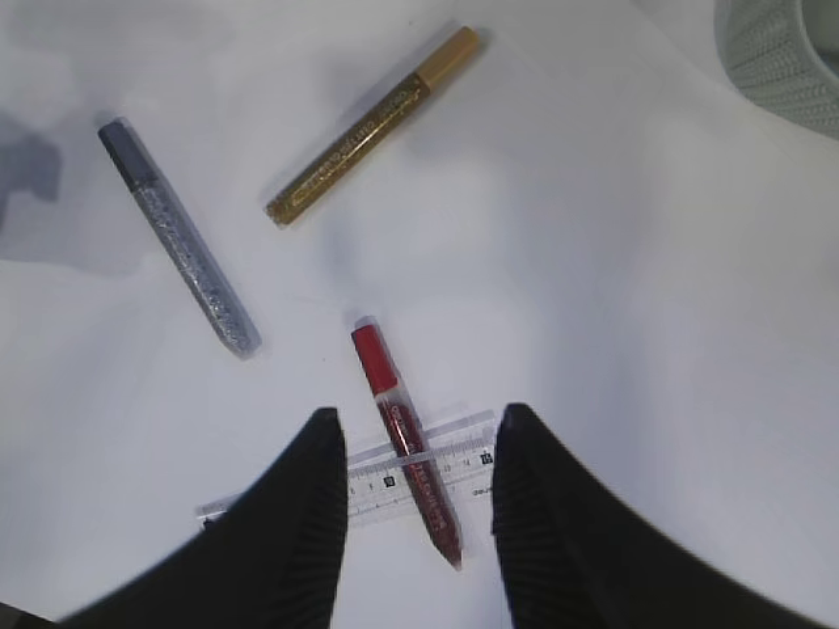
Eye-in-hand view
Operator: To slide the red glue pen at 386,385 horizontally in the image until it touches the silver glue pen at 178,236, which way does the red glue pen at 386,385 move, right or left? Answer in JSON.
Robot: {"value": "left"}
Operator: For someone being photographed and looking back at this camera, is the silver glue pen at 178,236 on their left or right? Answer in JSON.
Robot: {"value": "right"}
